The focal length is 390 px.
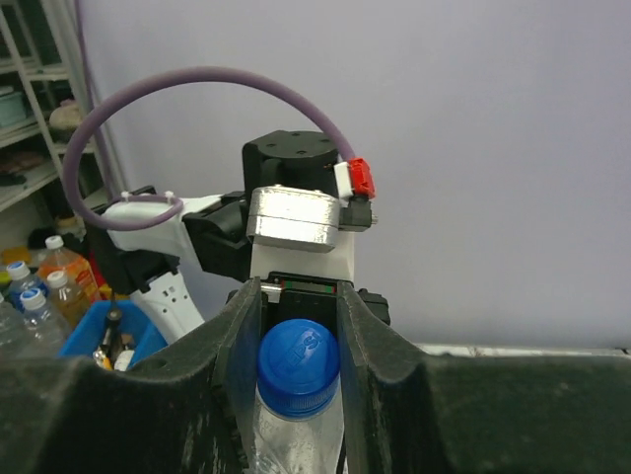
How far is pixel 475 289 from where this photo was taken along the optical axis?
768mm

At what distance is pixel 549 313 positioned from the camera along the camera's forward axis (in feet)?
2.562

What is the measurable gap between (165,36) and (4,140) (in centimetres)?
183.2

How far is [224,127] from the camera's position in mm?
655

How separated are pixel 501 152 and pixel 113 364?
80.1 centimetres

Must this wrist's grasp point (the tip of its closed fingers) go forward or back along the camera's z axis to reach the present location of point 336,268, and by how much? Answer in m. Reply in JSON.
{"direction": "forward", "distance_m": 0.067}

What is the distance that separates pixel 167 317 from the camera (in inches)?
20.31

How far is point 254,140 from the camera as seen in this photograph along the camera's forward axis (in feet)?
0.897

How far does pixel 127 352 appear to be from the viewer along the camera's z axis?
2.482 ft

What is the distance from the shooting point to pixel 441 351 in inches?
31.28

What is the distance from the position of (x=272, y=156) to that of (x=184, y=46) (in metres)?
0.461

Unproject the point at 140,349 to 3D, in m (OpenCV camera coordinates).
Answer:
(-0.320, 0.196, 0.690)

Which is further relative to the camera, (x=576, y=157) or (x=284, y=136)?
(x=576, y=157)

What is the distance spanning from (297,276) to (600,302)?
2.611 feet

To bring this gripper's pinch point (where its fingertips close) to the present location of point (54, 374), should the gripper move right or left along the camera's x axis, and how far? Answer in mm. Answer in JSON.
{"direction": "left", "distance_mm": 17}

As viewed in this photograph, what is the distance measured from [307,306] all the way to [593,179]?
2.109 ft

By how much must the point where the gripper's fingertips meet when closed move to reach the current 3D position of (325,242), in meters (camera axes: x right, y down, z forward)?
(0.009, -0.018, 0.029)

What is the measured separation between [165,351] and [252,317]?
0.085 ft

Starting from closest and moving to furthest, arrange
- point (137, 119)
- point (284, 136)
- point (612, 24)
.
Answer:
point (284, 136) < point (612, 24) < point (137, 119)

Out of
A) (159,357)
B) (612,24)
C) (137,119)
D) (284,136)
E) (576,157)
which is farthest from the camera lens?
(137,119)

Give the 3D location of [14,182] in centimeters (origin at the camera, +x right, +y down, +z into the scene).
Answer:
(-153.0, -28.9, 191.9)

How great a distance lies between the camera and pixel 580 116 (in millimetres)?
588

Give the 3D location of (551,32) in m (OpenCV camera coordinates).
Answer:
(0.328, -0.292, 0.537)

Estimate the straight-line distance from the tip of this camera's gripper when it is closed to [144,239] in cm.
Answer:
34.5

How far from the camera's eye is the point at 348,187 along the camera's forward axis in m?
0.190

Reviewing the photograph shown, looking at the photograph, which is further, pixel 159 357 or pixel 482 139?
pixel 482 139

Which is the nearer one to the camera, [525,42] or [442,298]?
[525,42]
